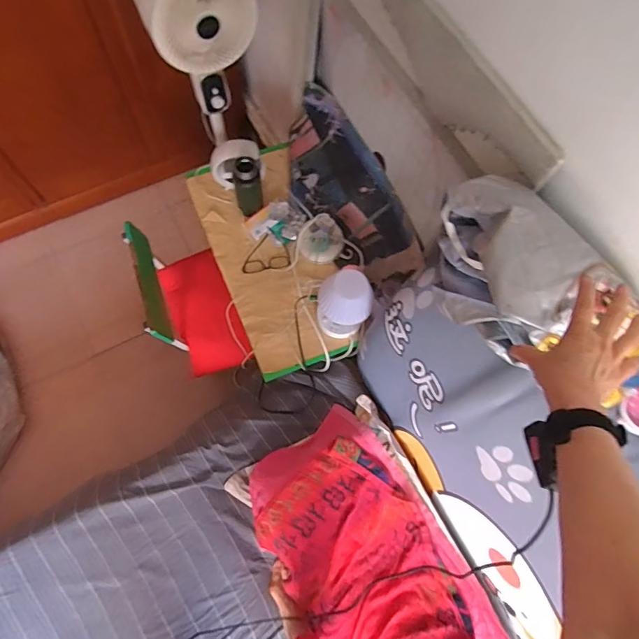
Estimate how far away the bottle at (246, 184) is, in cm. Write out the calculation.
Endpoints: (245, 157), (250, 217)
Physical size ≈ 16.7 cm
Apparent size = √((250 − 245)² + (217 − 157)²) = 60 px
Focal length ≈ 440 px
Depth = focal length × physical size ÷ apparent size = 440 × 16.7 ÷ 60 = 122.5 cm
